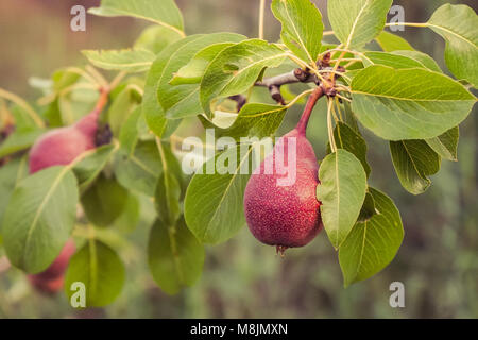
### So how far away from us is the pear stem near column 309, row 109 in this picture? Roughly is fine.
47 cm

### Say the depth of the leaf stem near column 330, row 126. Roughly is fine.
46 cm

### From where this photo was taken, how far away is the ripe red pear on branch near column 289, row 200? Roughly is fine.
44 cm

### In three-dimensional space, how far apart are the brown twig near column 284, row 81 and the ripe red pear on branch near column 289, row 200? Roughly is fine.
9 cm

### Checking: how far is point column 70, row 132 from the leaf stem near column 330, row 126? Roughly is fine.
23 cm

